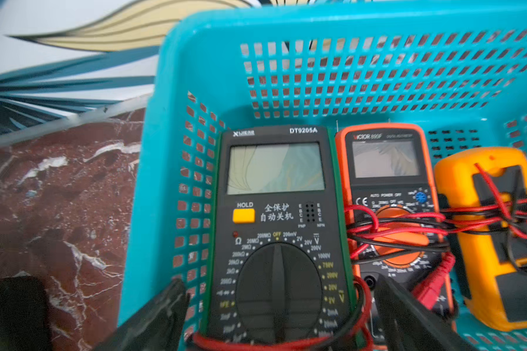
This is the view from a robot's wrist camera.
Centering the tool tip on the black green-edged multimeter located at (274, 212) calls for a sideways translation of 4 millimeters to the left.
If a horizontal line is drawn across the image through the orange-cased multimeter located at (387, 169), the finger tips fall below it.
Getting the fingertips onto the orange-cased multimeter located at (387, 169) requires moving 92 millimeters to the right, 15 millimeters up and 91 millimeters forward.
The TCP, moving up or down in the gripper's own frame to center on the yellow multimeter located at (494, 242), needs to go 32 millimeters down.
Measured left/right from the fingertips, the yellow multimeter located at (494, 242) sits 175 millimeters to the right.
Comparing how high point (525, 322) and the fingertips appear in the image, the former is lower.
